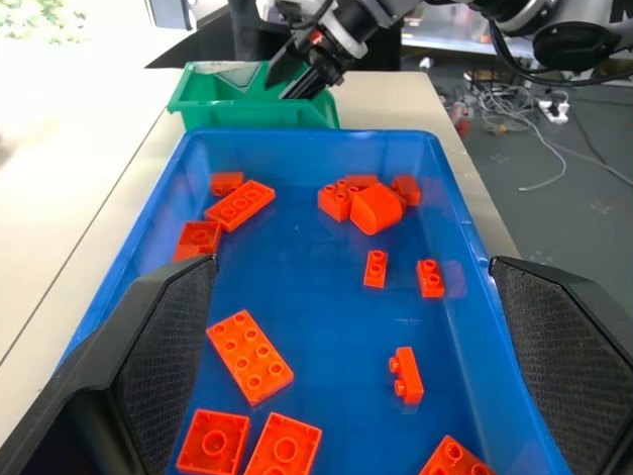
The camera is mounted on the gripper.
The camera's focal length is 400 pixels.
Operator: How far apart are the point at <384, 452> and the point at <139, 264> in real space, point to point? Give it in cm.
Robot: Somewhere around 18.9 cm.
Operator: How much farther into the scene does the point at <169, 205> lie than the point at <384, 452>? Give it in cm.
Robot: I'd say 9.3 cm.
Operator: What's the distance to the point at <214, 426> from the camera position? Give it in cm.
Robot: Roughly 21.6 cm from the viewpoint.
